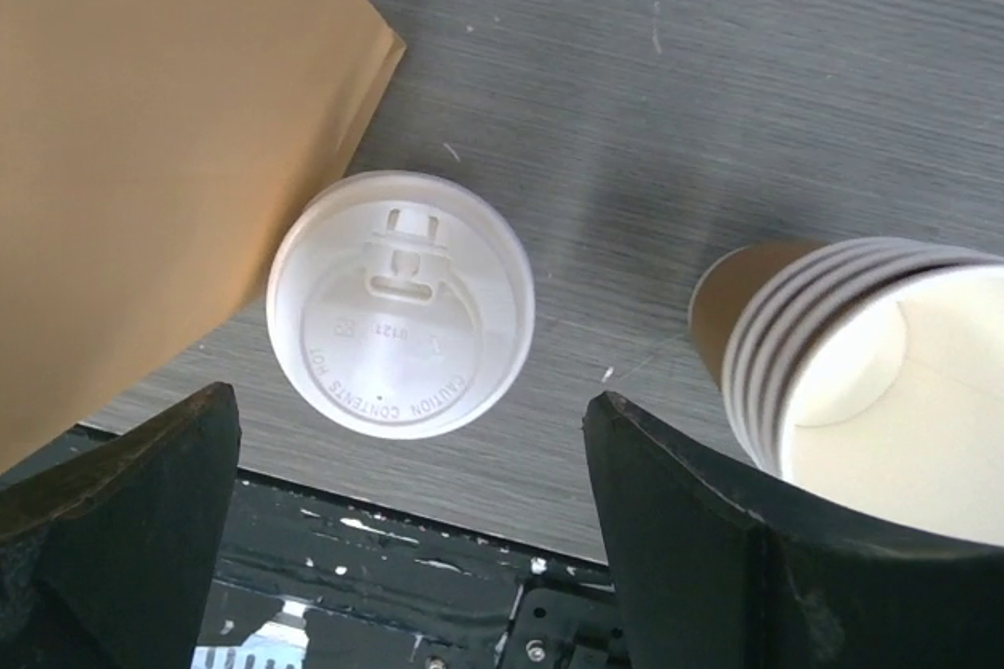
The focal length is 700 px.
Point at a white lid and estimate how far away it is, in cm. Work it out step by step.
Location: (401, 307)
Opposite edges: (267, 305), (533, 305)
Size in the image = 533 − 267 = 266 px
Actual size ≈ 8.6 cm
Depth = focal length × actual size / size in the image = 700 × 8.6 / 266 = 22.6 cm
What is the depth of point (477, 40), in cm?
29.2
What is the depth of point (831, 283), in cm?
19.1
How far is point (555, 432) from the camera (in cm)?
33.2
